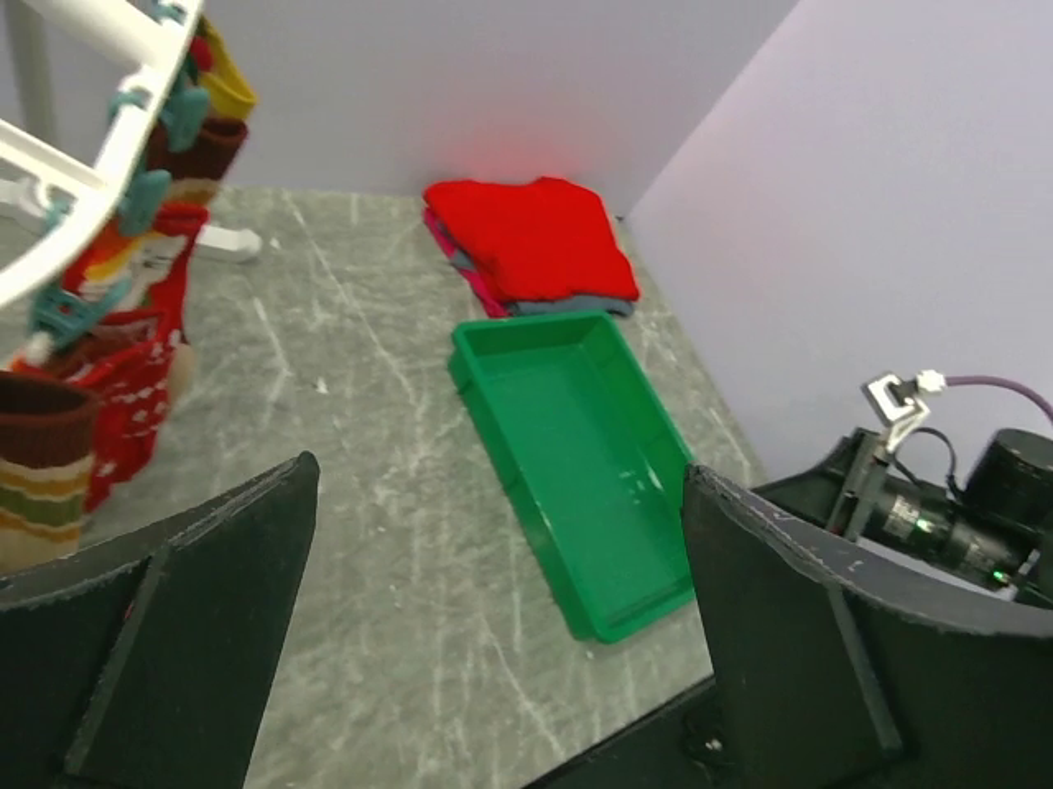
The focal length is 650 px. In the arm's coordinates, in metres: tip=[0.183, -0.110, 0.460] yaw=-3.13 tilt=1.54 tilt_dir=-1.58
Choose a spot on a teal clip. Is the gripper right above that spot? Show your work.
Teal clip: at (60, 313)
Spot straight below the gripper: (225, 748)
Error right in the image ≈ -0.134 m
Error up in the image ≈ 0.102 m
Image right, in the arm's axes = (cos(yaw), sin(yaw)) = (cos(-3.13), sin(-3.13)) = (-1.000, -0.012)
Image up, in the arm's axes = (-sin(yaw), cos(yaw)) = (0.012, -1.000)
Move = error right × image right + error up × image up = -0.134 × (-1.000, -0.012) + 0.102 × (0.012, -1.000) = (0.135, -0.100) m
New position = tip + move = (0.183, -0.110) + (0.135, -0.100) = (0.318, -0.210) m
Distance to move = √(0.135² + (-0.100)²) = 0.168 m
Lined up (within 0.02 m)? 0.168 ≥ 0.02, so no
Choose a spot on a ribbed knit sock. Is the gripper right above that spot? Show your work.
Ribbed knit sock: at (45, 415)
Spot straight below the gripper: (225, 748)
Error right in the image ≈ -0.124 m
Error up in the image ≈ 0.064 m
Image right, in the arm's axes = (cos(yaw), sin(yaw)) = (cos(-3.13), sin(-3.13)) = (-1.000, -0.012)
Image up, in the arm's axes = (-sin(yaw), cos(yaw)) = (0.012, -1.000)
Move = error right × image right + error up × image up = -0.124 × (-1.000, -0.012) + 0.064 × (0.012, -1.000) = (0.125, -0.063) m
New position = tip + move = (0.183, -0.110) + (0.125, -0.063) = (0.308, -0.173) m
Distance to move = √(0.125² + (-0.063)²) = 0.140 m
Lined up (within 0.02 m)? 0.140 ≥ 0.02, so no
